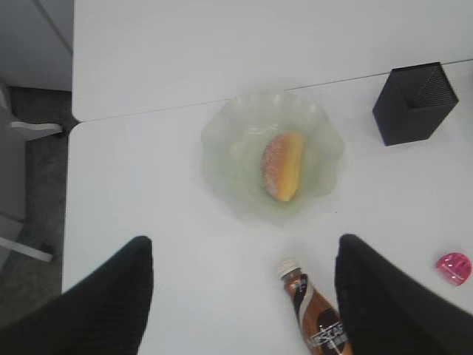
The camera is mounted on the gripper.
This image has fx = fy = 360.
Would the hand remain short of the white cap following a 0.1 m forward move along its axis?
Yes.
In the left-right direction, how far is the white cap from the fingers?
0.065 m to the right.
quick one: wrist camera frame, up or down for the fingers to point at the coffee bottle
Down.
Does the coffee bottle appear on the left or right relative to the tool tip?
Right.
What is the vertical displacement of the white cap from the gripper axis in the end effector's frame?
0.232 m down.
